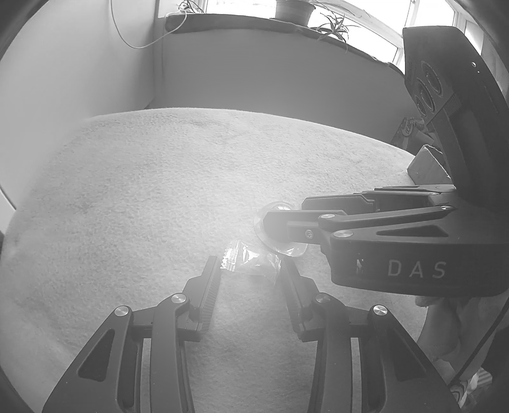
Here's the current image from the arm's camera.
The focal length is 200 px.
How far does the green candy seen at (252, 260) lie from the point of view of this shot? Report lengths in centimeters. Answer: The depth is 12.1 centimeters.
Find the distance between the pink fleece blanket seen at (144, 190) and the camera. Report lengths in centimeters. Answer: It's roughly 14.7 centimeters from the lens.
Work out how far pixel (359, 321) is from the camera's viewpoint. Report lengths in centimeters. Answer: 6.5 centimeters or so.
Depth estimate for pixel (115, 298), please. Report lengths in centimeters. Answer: Depth: 9.1 centimeters.
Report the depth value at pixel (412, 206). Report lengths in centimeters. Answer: I'd say 9.3 centimeters.
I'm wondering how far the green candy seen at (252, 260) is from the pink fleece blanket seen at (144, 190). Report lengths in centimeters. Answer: They're about 10.7 centimeters apart.
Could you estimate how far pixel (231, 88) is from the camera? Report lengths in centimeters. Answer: 57.9 centimeters.
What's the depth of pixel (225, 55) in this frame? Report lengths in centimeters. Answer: Looks like 47.7 centimeters.
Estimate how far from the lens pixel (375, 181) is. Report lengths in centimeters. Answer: 21.1 centimeters.
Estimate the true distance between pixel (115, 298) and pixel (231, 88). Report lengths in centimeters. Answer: Best guess: 68.3 centimeters.
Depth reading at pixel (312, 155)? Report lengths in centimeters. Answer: Around 21.5 centimeters.
